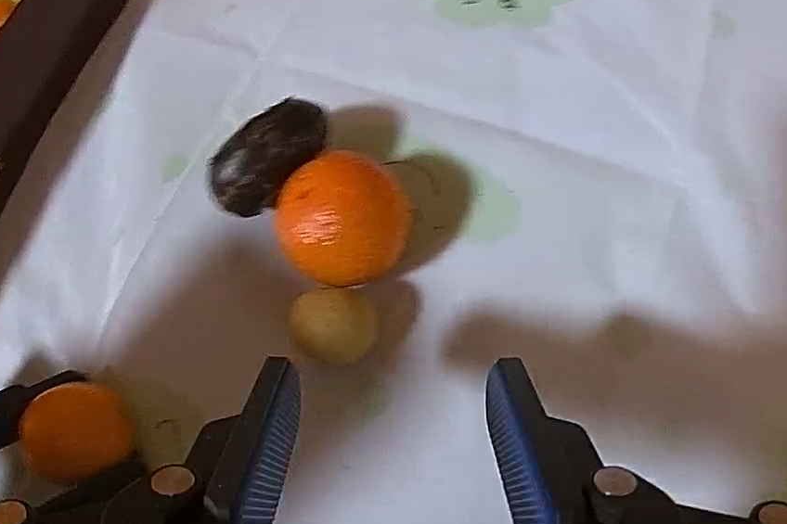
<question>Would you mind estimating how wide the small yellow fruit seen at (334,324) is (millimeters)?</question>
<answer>approximately 26 mm</answer>
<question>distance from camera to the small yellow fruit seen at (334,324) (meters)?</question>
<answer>approximately 0.158 m</answer>
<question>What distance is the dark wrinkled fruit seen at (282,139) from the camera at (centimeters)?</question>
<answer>approximately 17.0 cm</answer>
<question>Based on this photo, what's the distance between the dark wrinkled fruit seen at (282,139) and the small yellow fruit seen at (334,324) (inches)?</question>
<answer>approximately 2.3 in</answer>
